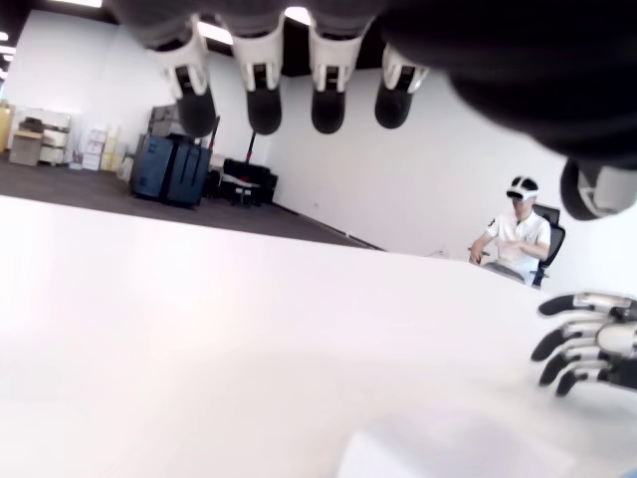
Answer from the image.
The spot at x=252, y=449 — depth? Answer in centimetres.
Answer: Approx. 13cm
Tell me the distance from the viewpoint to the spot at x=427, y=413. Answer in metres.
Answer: Approx. 0.13m
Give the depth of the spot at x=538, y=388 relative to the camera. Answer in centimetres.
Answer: Approx. 25cm
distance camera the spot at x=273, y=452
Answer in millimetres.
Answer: Approx. 133mm
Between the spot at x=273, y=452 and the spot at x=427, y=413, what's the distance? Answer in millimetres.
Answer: Approx. 56mm
